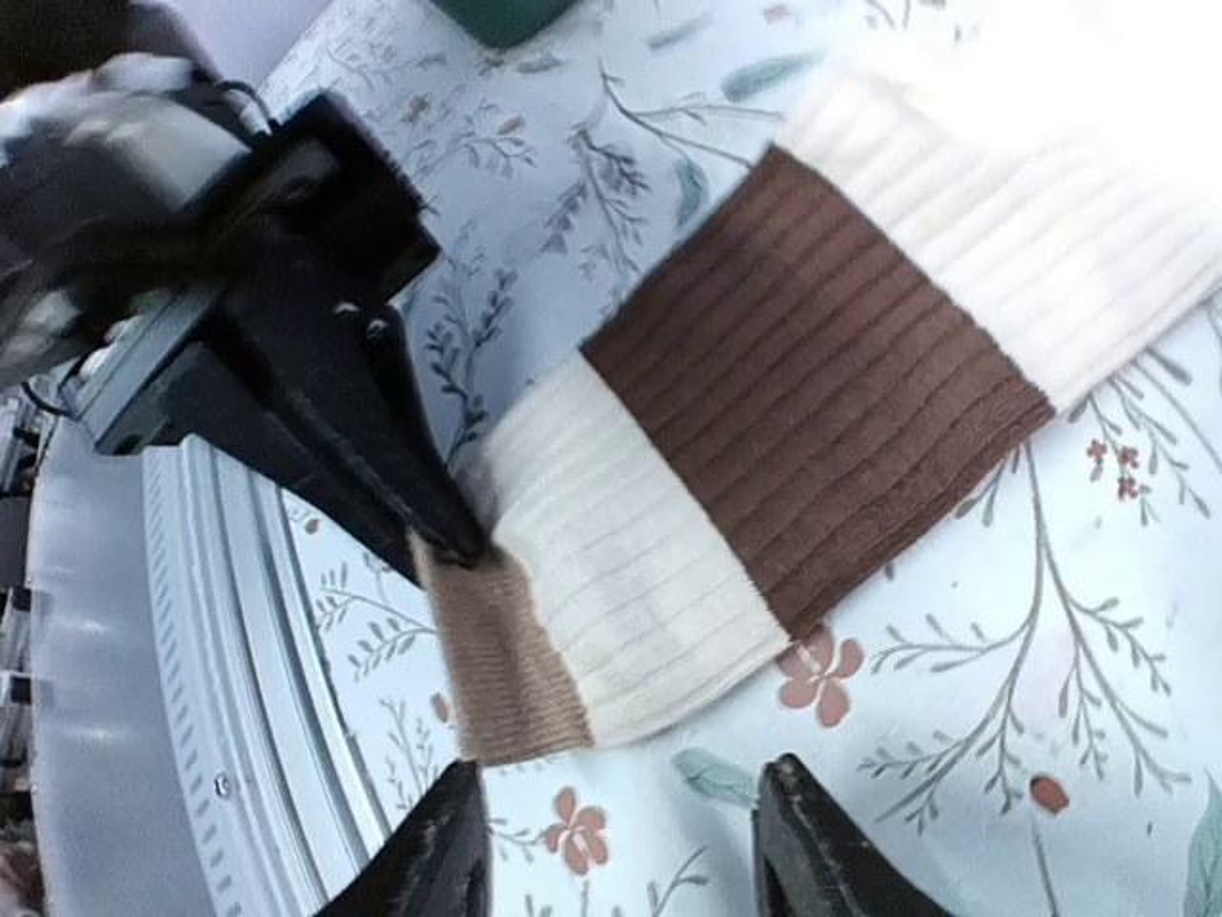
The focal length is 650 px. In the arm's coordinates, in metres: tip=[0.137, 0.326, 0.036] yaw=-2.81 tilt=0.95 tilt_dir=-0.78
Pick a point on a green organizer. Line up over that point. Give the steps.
Green organizer: pixel (503, 23)
Spot straight below the gripper: (696, 768)
Offset right in the picture ≈ -0.051 m
Offset up in the picture ≈ 0.250 m
Picture right, in the arm's axes = (cos(yaw), sin(yaw)) = (cos(-2.81), sin(-2.81)) = (-0.946, -0.326)
Picture up, in the arm's axes = (-sin(yaw), cos(yaw)) = (0.326, -0.946)
Move = offset right × picture right + offset up × picture up = -0.051 × (-0.946, -0.326) + 0.250 × (0.326, -0.946) = (0.130, -0.220) m
Target = tip + move = (0.137, 0.326) + (0.130, -0.220) = (0.267, 0.106) m
Distance to move = √(0.130² + (-0.220)²) = 0.256 m
Lined up before moving (within 0.02 m)? 0.256 ≥ 0.02, so no
